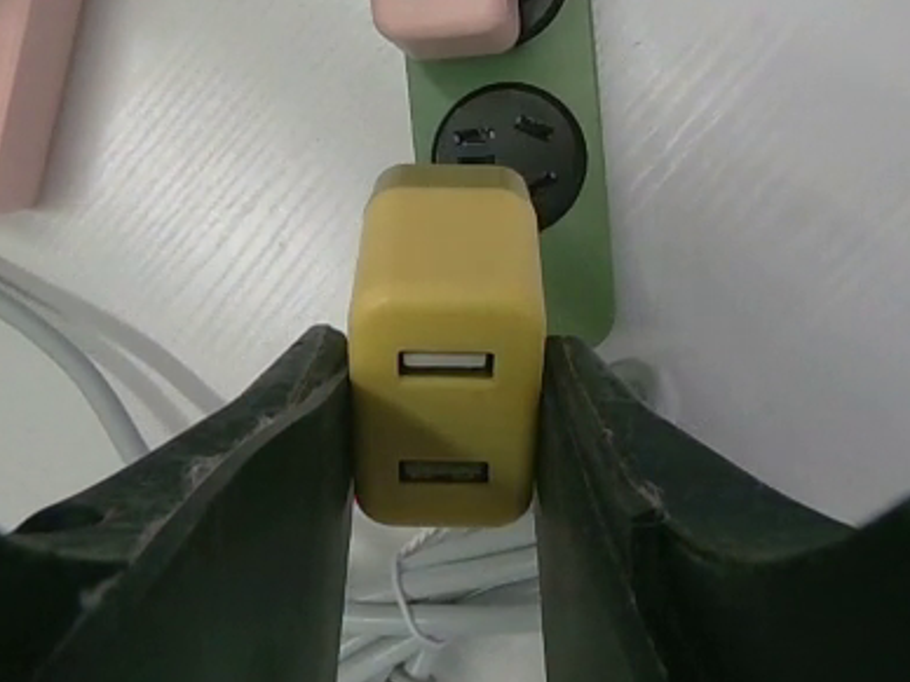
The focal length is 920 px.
For a loop over y counting up from 0 in top-left-origin pixel coordinates, which is reached first, the yellow USB plug at (449, 294) or the green power strip at (552, 64)?
1. the yellow USB plug
2. the green power strip
2. the green power strip

With y measured upward from the image's bottom edge, which of the green power strip at (552, 64) or the yellow USB plug at (449, 294) comes first when sorting by y ascending?
1. the green power strip
2. the yellow USB plug
2. the yellow USB plug

Is it correct to say that the green power strip at (552, 64) sits nearer to the camera than the yellow USB plug at (449, 294)?
1. no
2. yes
1. no

